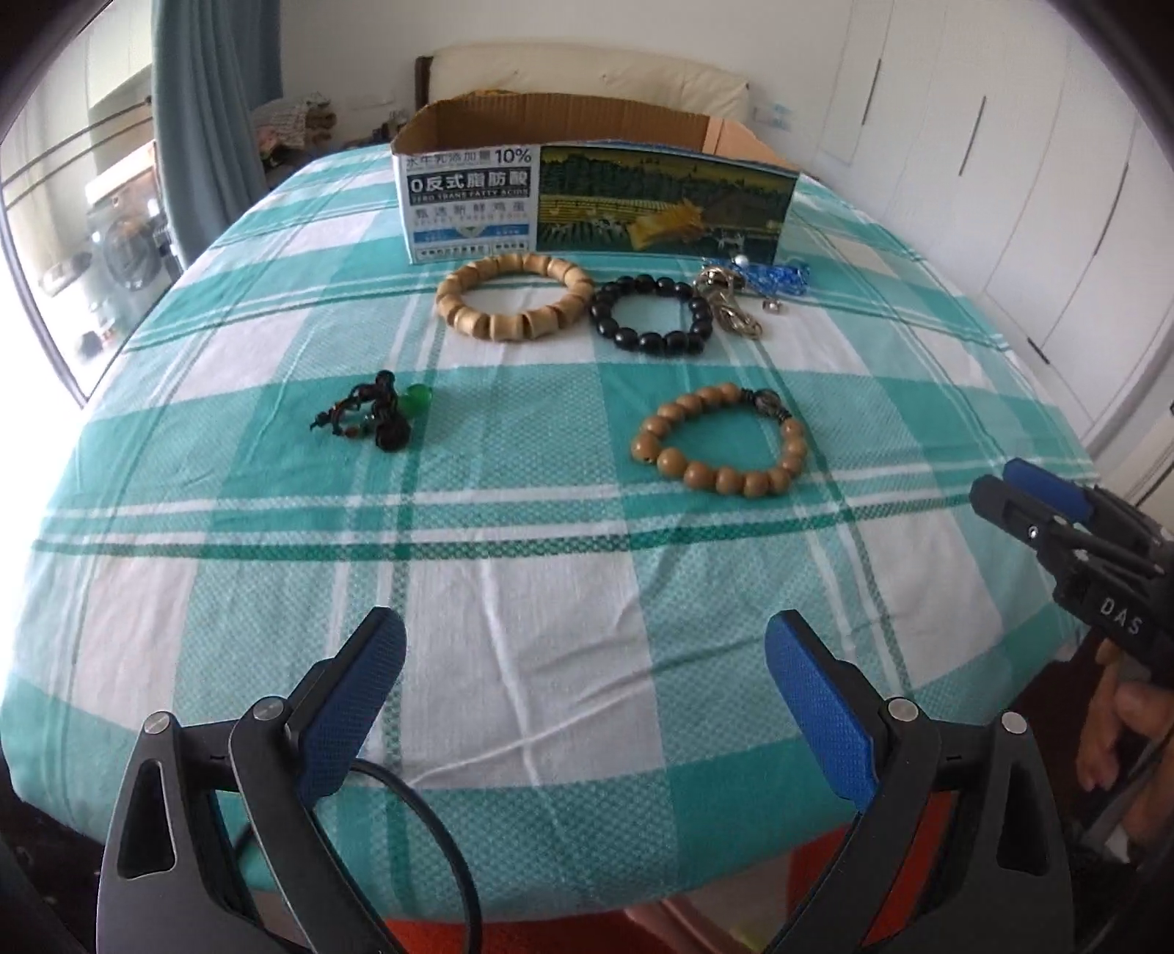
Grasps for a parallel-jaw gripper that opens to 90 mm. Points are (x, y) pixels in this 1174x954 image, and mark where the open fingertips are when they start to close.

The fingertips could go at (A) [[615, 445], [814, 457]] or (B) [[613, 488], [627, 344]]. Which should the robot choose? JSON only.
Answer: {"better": "A", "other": "slips"}

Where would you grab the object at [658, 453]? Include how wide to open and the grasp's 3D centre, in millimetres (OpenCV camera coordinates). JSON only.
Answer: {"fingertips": [[721, 373], [738, 529]], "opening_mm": 88, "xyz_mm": [62, -20, 182]}

